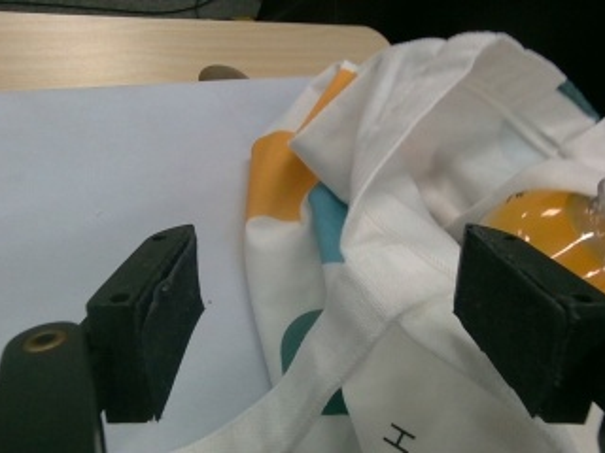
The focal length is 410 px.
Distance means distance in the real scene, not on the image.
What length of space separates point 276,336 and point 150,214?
100 mm

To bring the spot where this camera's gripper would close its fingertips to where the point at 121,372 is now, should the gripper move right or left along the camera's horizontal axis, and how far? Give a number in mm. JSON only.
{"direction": "left", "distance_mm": 36}

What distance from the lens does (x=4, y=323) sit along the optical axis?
0.175 m

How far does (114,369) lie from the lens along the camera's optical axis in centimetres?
6.7

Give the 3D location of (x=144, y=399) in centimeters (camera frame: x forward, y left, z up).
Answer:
(6.9, 2.7, -2.9)

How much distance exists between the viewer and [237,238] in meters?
0.246

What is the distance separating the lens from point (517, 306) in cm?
7.8

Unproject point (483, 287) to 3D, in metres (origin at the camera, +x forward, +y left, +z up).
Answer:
(0.090, -0.039, -0.013)

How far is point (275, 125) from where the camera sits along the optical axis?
26.1 cm

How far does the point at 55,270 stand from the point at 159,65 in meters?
0.202

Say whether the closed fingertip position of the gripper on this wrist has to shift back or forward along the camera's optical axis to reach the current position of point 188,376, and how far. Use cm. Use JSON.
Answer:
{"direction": "forward", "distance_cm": 8.2}

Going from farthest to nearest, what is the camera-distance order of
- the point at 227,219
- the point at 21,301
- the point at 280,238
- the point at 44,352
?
the point at 227,219 > the point at 280,238 > the point at 21,301 > the point at 44,352

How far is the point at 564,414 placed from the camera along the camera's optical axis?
71mm

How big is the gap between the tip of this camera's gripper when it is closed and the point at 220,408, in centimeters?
12.2

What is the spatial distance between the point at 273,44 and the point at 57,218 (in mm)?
281

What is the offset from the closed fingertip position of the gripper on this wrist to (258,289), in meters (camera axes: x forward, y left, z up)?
(0.106, 0.029, -0.026)

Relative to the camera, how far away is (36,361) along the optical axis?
5.9 cm

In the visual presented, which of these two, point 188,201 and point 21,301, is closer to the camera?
point 21,301

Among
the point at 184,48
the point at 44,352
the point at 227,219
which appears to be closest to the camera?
the point at 44,352

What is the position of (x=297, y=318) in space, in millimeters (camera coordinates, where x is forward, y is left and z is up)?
(209, 3, -47)

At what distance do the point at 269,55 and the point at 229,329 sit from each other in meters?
0.282

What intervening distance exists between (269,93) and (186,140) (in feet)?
0.306

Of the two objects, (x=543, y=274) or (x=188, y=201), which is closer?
(x=543, y=274)

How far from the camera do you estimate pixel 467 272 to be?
9.6 centimetres

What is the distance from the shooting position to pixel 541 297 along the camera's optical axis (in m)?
0.072

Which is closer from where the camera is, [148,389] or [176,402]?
[148,389]

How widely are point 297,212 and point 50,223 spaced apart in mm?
130
